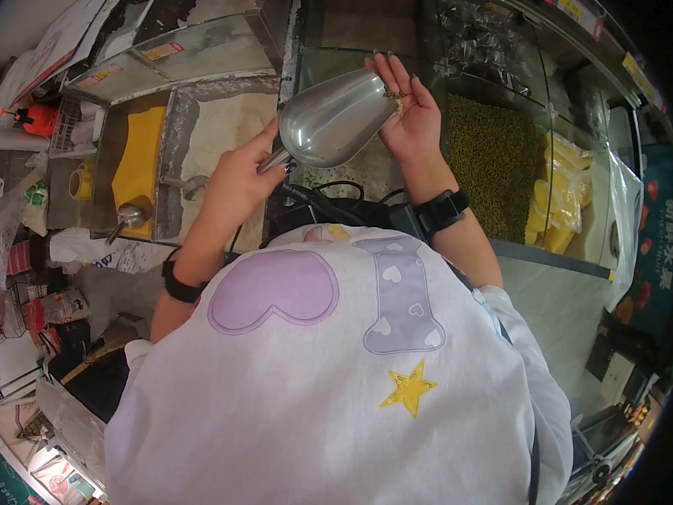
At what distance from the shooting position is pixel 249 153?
0.237 metres

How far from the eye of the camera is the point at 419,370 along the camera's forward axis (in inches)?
5.35

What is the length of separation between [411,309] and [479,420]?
0.085 meters

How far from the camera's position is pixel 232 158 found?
0.761 ft

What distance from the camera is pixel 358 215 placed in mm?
313

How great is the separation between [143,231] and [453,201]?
0.742 meters

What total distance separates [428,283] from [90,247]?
1.617 metres

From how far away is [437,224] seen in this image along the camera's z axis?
282 millimetres

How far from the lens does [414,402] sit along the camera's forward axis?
12.9 cm

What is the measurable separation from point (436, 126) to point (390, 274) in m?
0.214

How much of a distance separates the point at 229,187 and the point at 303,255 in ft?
0.400

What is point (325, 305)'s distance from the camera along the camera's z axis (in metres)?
0.151

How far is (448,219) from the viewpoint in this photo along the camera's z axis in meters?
0.273

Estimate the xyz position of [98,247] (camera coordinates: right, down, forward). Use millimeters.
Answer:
(-1284, -31, 967)

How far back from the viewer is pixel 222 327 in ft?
0.453

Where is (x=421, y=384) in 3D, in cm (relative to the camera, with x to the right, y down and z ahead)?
(5.2, 7.7, 13.3)

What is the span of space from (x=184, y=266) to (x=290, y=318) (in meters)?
0.164

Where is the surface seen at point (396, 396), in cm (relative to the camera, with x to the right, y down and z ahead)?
(3.7, 8.1, 12.9)
